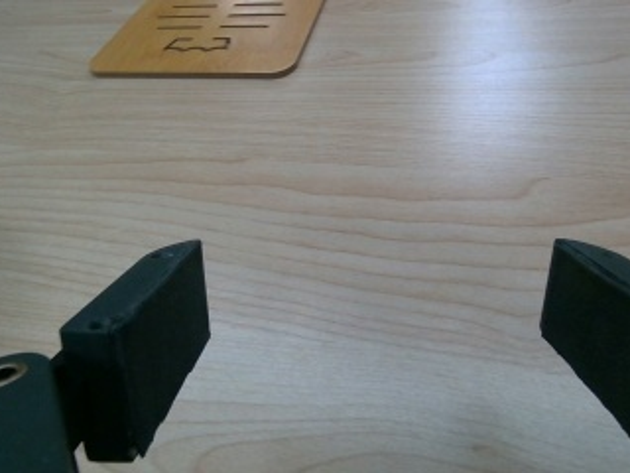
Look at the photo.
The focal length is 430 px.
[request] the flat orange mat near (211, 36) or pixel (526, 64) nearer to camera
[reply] Pixel (526, 64).
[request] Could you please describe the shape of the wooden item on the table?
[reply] It is a flat board with straight sides and rounded corners, with slots cut through it.
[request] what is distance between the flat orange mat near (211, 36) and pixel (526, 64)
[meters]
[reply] 0.195m.
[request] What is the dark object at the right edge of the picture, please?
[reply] A black gripper finger
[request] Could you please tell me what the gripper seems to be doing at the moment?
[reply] The gripper is open above the table and isn't holding anything.
